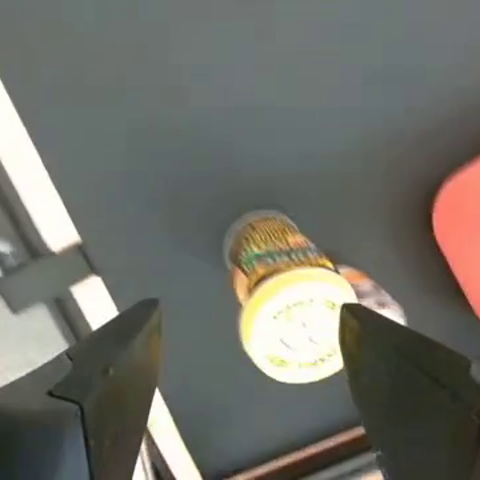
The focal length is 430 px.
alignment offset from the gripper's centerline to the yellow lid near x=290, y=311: Right: 0.8in, then down: 1.2in.
